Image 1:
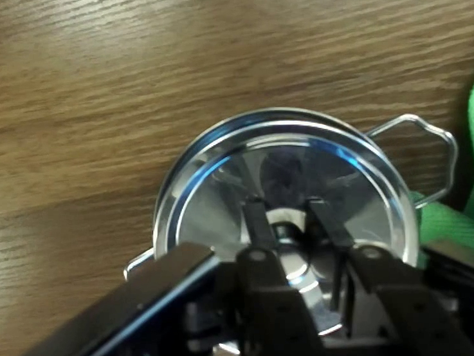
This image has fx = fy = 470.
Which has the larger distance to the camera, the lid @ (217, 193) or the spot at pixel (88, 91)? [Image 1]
the spot at pixel (88, 91)

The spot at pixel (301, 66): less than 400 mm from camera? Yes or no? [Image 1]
yes

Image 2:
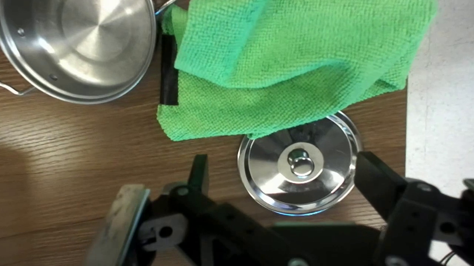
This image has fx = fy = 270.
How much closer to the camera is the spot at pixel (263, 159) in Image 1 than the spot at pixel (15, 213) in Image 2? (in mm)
76 mm

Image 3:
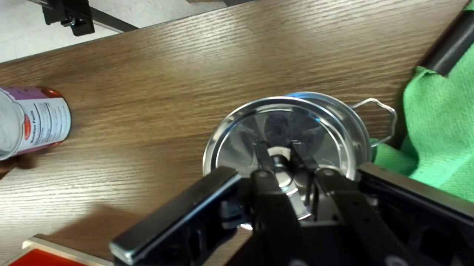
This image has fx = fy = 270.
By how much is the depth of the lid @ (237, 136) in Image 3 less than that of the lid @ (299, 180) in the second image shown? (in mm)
40 mm

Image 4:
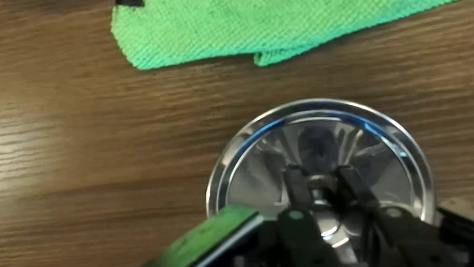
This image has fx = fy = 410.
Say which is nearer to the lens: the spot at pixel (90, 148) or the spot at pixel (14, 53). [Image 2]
the spot at pixel (14, 53)

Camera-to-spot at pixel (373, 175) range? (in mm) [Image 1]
about 178 mm

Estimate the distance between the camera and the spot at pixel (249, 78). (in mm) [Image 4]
about 210 mm

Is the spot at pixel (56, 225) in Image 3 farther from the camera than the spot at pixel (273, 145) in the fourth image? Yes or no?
yes

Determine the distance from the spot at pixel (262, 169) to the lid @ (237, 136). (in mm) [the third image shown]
about 54 mm

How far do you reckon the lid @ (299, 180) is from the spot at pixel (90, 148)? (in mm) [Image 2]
about 178 mm

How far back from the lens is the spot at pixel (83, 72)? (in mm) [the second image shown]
about 204 mm

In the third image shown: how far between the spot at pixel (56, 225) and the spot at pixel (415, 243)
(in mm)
about 367 mm

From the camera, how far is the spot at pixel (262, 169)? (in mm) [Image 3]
about 136 mm

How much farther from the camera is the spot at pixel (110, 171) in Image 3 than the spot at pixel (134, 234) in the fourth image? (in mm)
55 mm

